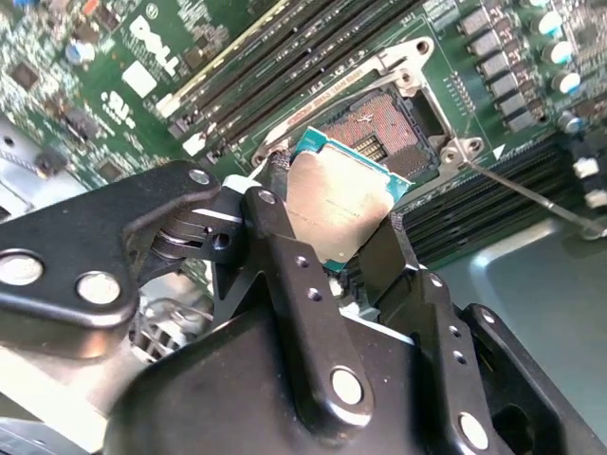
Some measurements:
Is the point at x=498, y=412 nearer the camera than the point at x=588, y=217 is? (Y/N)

Y

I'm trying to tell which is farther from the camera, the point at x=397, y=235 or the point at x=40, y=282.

I'd go with the point at x=397, y=235.

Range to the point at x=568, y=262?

Its depth is about 187 millimetres.

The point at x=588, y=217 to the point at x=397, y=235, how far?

I get 126 millimetres.

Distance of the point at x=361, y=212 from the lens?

About 147 millimetres from the camera.

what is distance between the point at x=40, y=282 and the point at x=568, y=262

Looks like 218 millimetres.

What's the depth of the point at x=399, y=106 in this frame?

About 175 millimetres from the camera.

